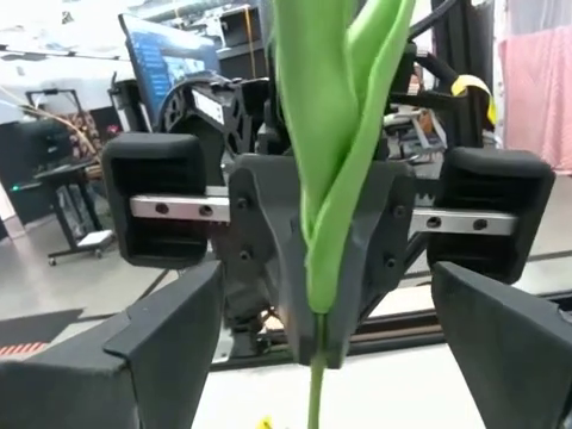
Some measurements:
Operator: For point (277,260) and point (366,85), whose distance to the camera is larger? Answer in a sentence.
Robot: Point (277,260) is farther.
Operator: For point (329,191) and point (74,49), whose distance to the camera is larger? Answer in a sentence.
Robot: Point (74,49) is farther.
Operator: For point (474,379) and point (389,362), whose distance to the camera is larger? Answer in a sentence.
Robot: Point (389,362) is farther.
